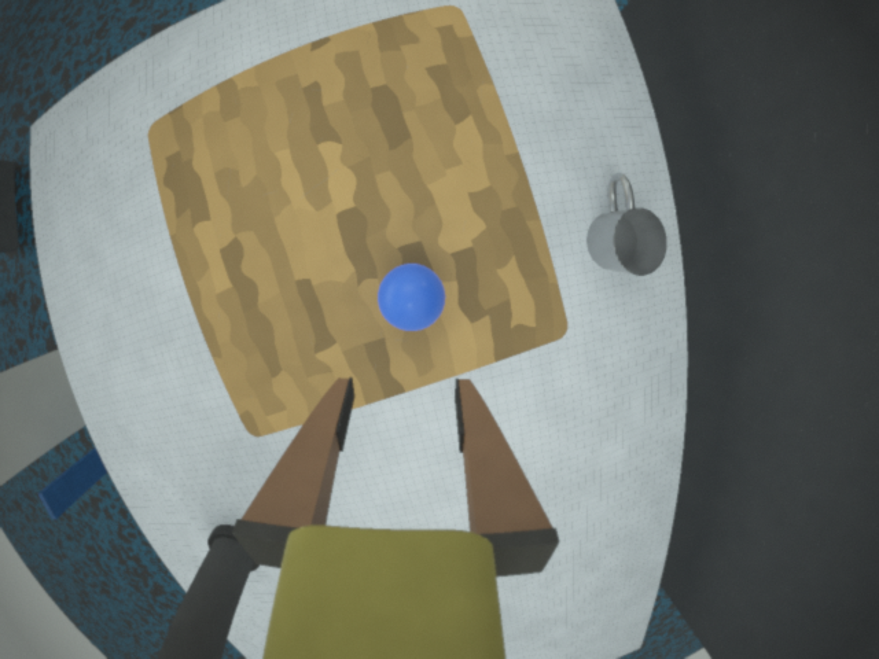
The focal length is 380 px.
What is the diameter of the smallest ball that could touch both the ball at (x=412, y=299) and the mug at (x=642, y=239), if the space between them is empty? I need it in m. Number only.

0.18

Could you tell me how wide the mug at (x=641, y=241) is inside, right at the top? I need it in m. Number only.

0.07

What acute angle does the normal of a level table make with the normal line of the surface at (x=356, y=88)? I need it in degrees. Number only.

0

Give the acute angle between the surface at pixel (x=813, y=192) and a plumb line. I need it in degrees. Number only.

0

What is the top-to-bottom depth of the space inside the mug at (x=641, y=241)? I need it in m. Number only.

0.06

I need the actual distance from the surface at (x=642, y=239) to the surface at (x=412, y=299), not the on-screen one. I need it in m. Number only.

0.28

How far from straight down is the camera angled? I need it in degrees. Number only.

13

